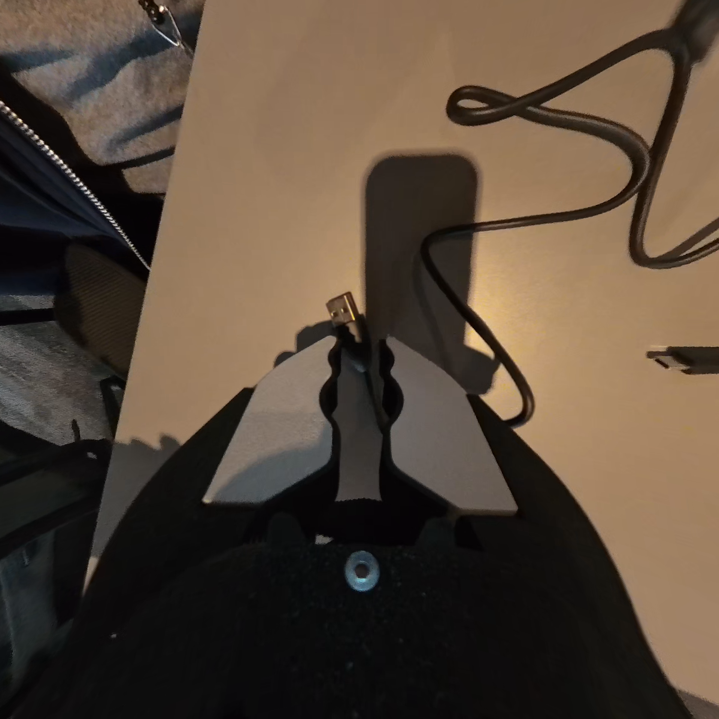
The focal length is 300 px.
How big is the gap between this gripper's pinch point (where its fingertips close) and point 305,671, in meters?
0.12

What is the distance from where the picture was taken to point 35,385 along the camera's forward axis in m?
1.25

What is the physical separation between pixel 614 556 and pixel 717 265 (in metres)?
0.14

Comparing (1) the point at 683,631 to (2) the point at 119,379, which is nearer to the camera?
(1) the point at 683,631

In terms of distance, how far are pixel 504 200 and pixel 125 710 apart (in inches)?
6.55

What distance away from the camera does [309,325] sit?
6.19 inches

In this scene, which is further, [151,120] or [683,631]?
[151,120]

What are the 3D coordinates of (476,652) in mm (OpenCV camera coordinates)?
(16, 41, 42)

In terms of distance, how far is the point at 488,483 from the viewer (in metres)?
0.07

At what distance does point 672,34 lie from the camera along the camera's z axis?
0.339ft

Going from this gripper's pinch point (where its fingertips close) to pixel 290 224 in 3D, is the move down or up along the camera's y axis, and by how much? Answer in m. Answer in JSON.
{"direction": "up", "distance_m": 0.058}

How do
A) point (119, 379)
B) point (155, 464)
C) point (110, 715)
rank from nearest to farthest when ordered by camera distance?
point (110, 715), point (155, 464), point (119, 379)

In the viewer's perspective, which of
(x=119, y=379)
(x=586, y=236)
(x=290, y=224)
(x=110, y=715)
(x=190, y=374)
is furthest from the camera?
(x=119, y=379)

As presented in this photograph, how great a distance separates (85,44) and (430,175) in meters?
0.19

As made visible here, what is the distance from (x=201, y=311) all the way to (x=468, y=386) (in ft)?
0.49

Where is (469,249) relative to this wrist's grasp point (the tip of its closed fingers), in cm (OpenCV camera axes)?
(4.8, -4.1, -1.2)

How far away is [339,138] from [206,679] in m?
0.17

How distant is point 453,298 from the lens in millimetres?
139

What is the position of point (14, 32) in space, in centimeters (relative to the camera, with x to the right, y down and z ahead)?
(-16.4, -15.5, 14.3)

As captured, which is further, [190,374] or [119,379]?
[119,379]

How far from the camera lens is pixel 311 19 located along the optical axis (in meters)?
0.12

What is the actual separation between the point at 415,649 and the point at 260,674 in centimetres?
2.1

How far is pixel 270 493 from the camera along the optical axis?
65 mm

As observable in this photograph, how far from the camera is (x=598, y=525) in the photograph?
15.0 cm

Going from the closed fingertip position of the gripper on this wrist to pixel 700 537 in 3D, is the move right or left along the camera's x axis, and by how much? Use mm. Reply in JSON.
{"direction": "right", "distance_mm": 159}

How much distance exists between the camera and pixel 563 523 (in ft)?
0.20

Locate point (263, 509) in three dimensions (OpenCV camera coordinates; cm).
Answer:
(-2.0, 3.1, 6.3)
